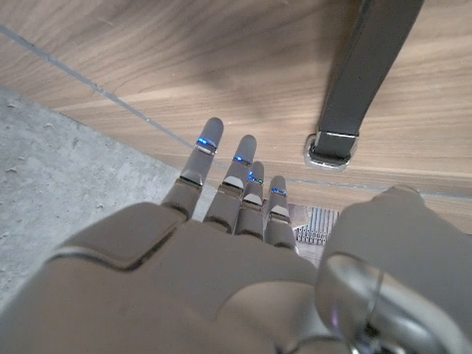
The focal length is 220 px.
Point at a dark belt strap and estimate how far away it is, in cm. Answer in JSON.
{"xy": [367, 69], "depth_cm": 13.3}
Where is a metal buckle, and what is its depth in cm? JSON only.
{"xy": [334, 148], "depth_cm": 22.3}
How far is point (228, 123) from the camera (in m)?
0.263
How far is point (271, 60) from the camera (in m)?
0.152
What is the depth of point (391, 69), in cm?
13.4
